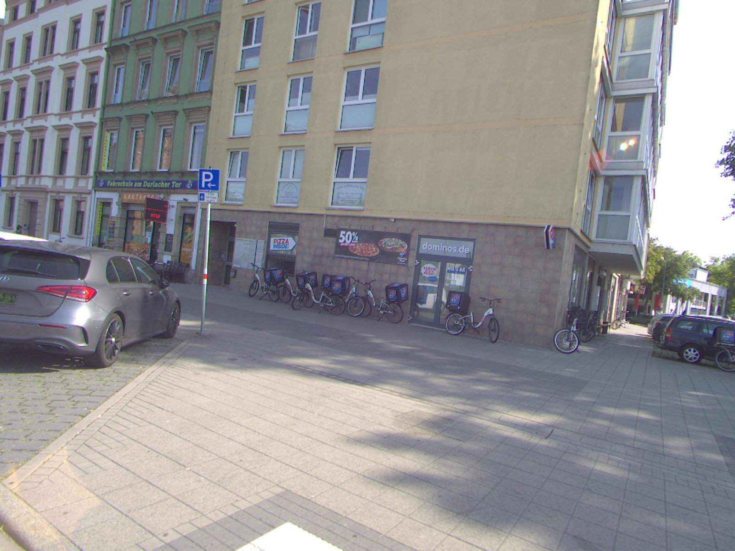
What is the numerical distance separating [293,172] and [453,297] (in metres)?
8.37

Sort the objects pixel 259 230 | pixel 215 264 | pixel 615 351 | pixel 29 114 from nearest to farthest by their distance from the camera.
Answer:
1. pixel 615 351
2. pixel 259 230
3. pixel 215 264
4. pixel 29 114

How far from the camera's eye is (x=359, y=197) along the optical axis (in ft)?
52.5

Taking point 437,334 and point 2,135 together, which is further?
point 2,135

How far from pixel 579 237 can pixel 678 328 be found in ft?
15.3

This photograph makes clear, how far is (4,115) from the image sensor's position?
33.2 metres

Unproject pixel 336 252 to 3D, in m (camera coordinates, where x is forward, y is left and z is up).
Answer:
(16.32, 1.11, 0.78)

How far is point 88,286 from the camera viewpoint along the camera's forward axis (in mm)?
5350

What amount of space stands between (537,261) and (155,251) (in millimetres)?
18894

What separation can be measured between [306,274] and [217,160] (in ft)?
27.3

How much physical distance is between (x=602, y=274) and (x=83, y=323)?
65.6 ft

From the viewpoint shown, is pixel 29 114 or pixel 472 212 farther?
pixel 29 114

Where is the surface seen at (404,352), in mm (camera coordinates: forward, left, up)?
(9491, -782, -1574)

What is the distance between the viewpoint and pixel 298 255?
17.3m

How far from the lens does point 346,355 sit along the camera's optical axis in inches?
340

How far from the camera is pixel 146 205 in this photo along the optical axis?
20847 mm

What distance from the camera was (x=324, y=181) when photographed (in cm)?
1669

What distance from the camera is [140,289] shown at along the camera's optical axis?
22.1ft

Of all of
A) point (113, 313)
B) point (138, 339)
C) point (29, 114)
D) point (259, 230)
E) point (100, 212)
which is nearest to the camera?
point (113, 313)

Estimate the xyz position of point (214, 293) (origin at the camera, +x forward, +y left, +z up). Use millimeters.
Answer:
(17680, 5812, -660)

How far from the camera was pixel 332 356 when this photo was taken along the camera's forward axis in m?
8.38

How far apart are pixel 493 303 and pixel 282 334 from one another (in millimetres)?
6268

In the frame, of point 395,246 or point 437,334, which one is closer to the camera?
point 437,334
